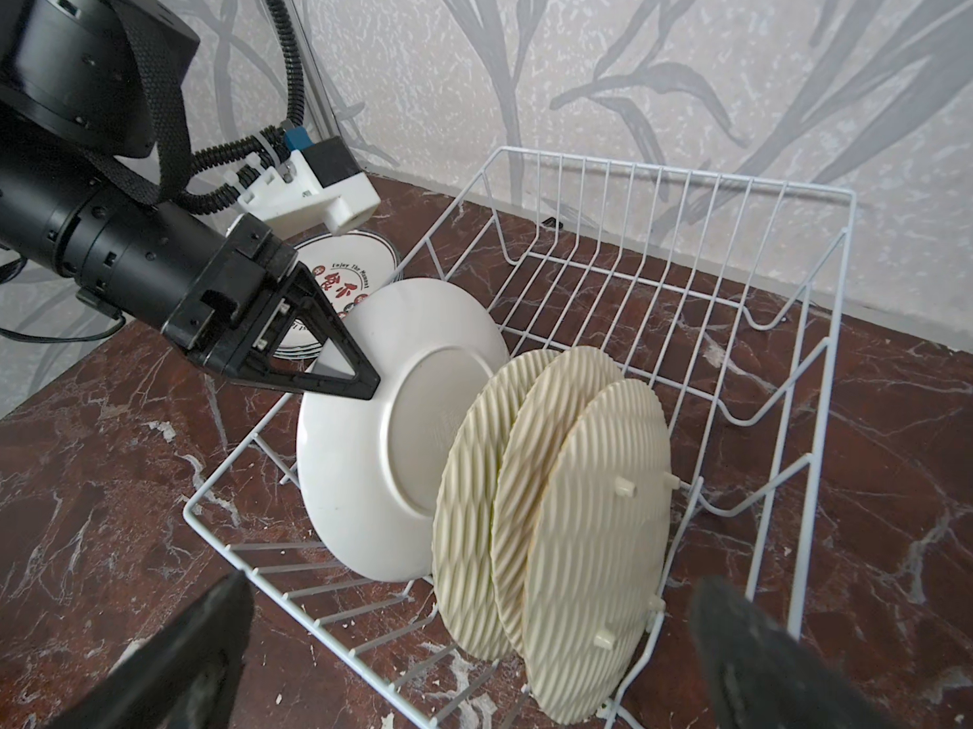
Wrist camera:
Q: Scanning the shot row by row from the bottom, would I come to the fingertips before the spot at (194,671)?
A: no
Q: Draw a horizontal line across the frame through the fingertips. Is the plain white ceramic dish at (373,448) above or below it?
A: above
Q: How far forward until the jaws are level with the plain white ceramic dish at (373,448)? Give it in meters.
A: approximately 0.152 m
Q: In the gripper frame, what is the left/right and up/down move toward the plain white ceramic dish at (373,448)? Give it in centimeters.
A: left by 5.9 cm, down by 8.8 cm
